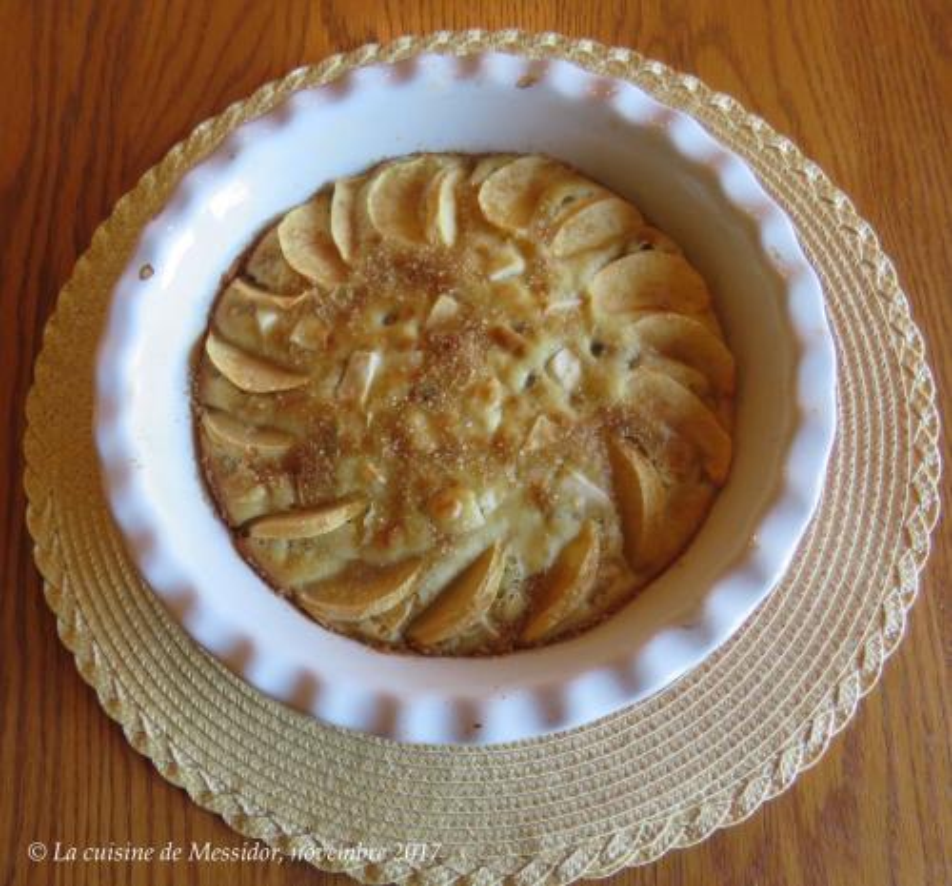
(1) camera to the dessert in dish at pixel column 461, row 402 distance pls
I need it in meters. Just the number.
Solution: 0.594
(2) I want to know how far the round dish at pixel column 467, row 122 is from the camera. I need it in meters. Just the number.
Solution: 0.627
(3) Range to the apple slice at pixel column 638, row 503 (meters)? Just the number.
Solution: 0.587
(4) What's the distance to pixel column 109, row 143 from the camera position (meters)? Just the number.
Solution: 0.681
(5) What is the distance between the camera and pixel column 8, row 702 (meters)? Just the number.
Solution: 0.603
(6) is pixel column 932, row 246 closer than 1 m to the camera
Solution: yep
